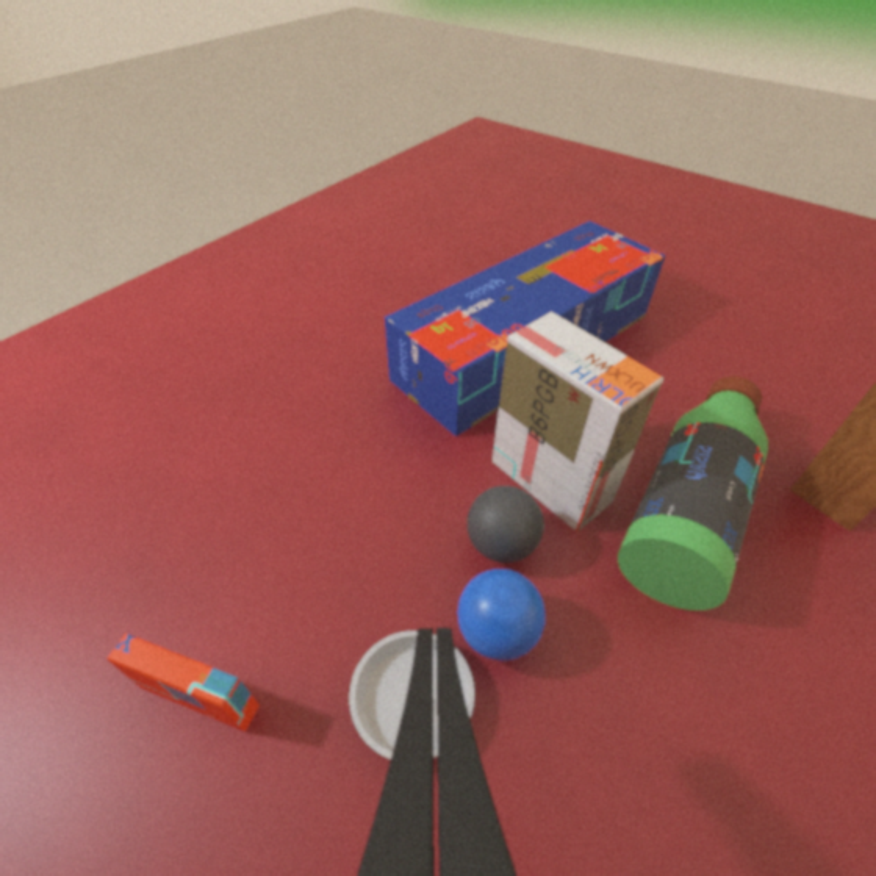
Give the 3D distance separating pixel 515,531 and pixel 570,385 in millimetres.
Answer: 74 millimetres.
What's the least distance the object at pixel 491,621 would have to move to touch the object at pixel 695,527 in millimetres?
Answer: 47 millimetres.
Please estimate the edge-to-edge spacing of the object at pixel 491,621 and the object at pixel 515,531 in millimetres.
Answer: 9 millimetres.
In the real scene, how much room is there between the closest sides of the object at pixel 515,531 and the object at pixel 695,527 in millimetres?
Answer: 37 millimetres.
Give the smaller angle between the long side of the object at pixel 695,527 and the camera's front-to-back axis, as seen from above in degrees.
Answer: 31 degrees.
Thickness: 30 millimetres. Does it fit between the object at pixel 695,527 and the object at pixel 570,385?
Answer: Nope.
